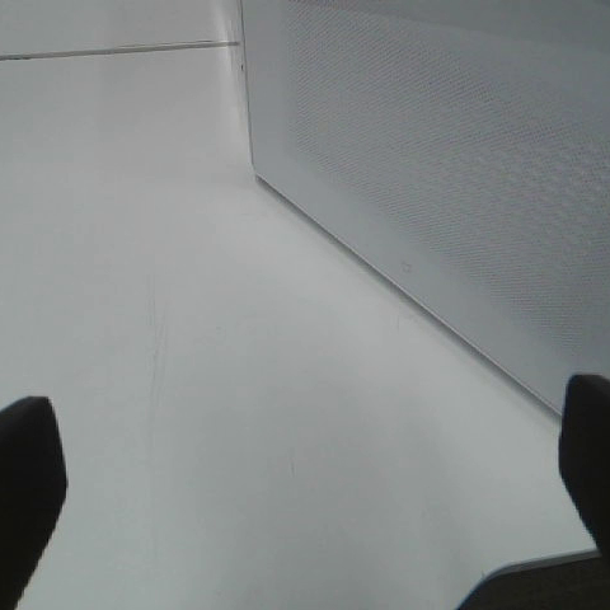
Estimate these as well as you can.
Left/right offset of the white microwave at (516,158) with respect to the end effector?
Right: 10.4 cm.
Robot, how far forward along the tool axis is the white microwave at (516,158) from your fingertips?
21.4 cm.
